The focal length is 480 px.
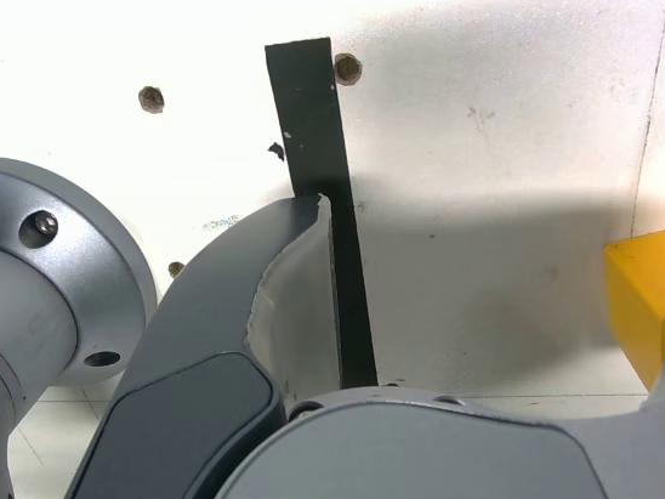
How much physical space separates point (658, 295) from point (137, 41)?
0.173 metres

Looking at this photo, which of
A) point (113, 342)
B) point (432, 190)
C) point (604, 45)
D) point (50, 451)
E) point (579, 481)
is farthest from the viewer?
point (50, 451)

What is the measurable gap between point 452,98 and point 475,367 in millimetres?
111

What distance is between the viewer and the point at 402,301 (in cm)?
18.4

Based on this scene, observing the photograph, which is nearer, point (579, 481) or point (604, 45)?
point (579, 481)

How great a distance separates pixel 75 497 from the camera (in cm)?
5.9

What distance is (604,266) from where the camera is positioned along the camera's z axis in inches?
6.54

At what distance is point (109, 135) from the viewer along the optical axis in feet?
0.525

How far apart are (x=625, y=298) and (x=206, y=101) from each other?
0.148m

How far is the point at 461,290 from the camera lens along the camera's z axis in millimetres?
179

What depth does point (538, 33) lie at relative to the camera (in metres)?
0.133

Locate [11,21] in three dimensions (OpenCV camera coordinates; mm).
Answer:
(-100, -71, 144)

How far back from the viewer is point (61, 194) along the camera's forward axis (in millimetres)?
165

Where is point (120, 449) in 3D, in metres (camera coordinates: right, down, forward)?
(-0.029, 0.027, 0.064)

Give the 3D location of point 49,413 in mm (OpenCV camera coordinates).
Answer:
(-147, 85, 241)

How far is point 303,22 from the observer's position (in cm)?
13.7

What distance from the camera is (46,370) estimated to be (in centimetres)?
16.3

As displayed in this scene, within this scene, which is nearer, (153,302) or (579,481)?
(579,481)

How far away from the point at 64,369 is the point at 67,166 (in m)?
0.080

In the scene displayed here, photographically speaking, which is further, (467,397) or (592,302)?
(467,397)

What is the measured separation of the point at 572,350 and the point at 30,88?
0.719 ft

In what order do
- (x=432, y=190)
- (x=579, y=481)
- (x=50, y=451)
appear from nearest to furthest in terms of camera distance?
1. (x=579, y=481)
2. (x=432, y=190)
3. (x=50, y=451)
